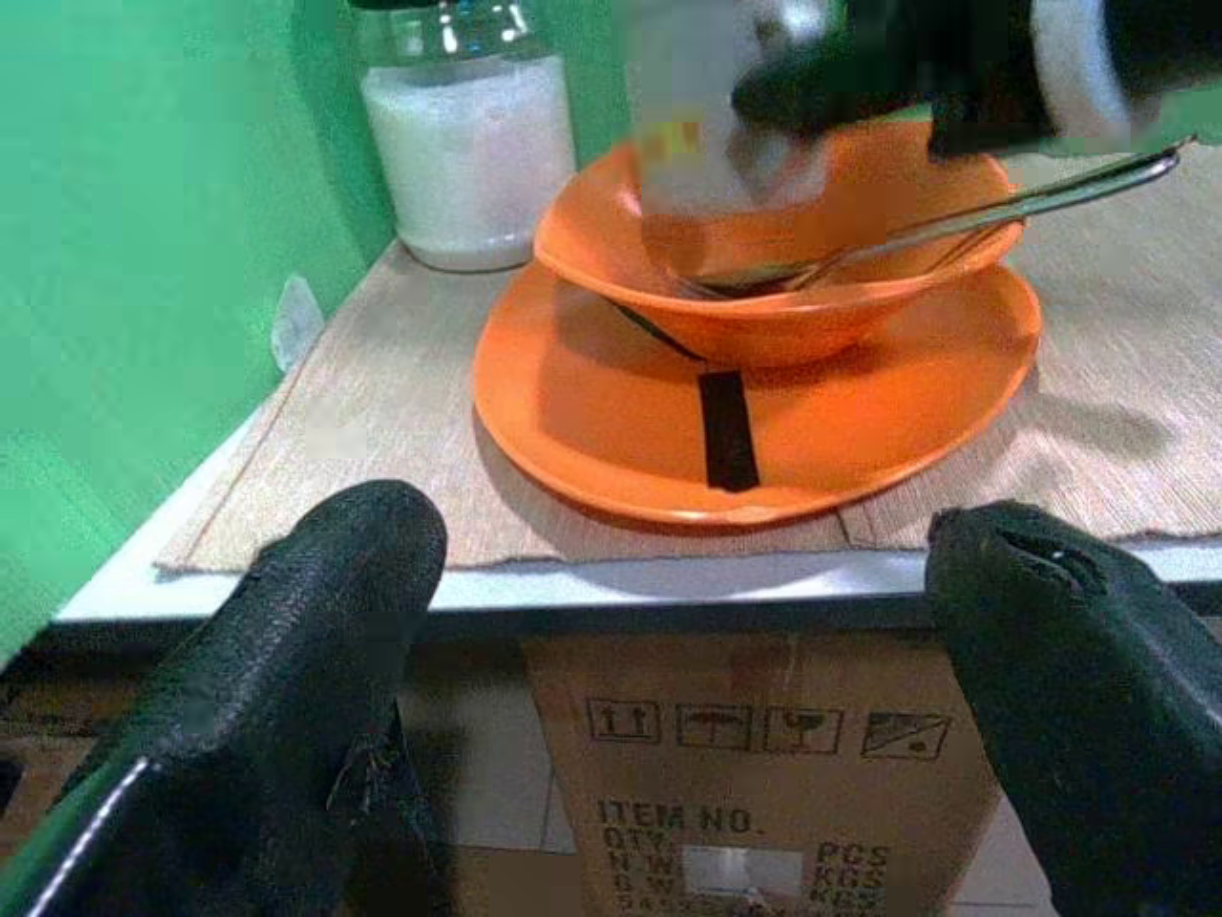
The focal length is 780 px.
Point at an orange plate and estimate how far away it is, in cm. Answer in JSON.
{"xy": [583, 400], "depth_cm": 30.9}
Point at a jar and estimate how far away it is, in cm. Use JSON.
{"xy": [464, 94], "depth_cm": 38.0}
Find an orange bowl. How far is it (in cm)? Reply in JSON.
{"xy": [621, 253], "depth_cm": 34.9}
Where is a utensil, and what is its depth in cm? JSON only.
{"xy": [728, 281], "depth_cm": 35.0}
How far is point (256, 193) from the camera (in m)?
0.352
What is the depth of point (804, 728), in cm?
49.7
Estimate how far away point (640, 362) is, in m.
0.326
